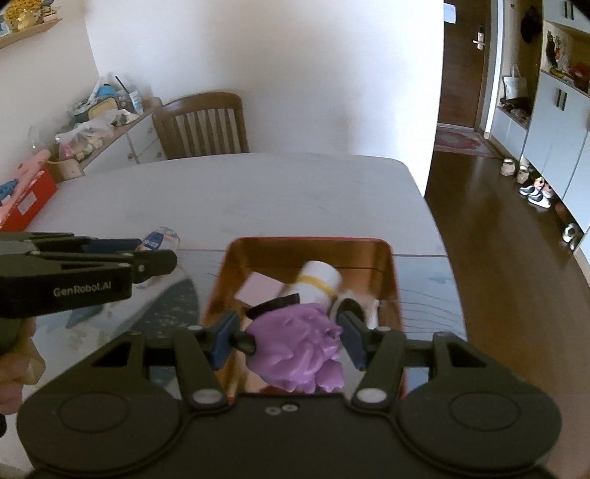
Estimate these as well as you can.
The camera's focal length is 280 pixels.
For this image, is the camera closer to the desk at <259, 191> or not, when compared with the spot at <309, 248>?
no

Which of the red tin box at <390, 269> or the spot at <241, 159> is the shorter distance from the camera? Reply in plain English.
Between the spot at <241, 159> and the red tin box at <390, 269>, the nearer to the camera turns out to be the red tin box at <390, 269>.

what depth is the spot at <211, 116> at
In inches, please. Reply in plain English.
Seen from the camera, the spot at <211, 116> lies at a depth of 44.0 inches.

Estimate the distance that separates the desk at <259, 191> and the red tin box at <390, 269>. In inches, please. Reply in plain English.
The red tin box at <390, 269> lies at a distance from the desk at <259, 191> of about 11.4 inches.

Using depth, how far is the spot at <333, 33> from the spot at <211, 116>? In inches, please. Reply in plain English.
distance from the spot at <333, 33> to the spot at <211, 116> is roughly 25.0 inches

